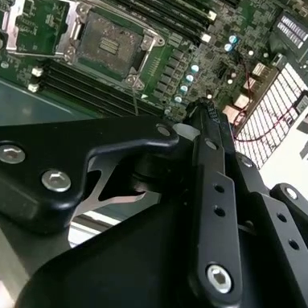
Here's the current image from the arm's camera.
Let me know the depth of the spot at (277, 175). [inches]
~8.9 inches
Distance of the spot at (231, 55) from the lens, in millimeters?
~329 millimeters
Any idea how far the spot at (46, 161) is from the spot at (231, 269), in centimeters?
~5.0 centimeters
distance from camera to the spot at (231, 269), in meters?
~0.067 meters
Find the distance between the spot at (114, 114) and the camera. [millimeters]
~387 millimeters
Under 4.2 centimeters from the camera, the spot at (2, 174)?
no
